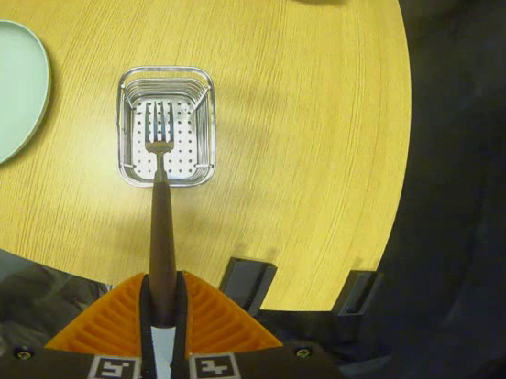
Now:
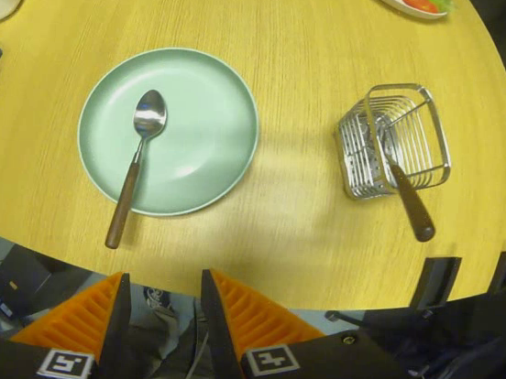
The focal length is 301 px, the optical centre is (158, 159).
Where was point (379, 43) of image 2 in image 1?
[225, 18]
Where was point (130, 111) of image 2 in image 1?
out of view
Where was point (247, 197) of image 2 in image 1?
[40, 163]
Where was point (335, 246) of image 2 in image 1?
[112, 219]
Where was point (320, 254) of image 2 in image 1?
[97, 224]
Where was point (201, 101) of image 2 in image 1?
[13, 70]
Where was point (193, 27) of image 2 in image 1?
out of view
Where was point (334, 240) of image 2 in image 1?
[111, 213]
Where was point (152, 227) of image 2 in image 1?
out of view
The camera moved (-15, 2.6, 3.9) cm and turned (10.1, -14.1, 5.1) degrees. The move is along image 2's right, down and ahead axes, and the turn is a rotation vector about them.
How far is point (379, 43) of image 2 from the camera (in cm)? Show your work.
Same point in image 1: (225, 18)
Lens distortion: too large to triangulate
Depth by eye ≈ 30.0 cm
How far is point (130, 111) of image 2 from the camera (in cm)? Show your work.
Same point in image 1: out of view, so can't triangulate
Depth by eye ≈ 36.5 cm
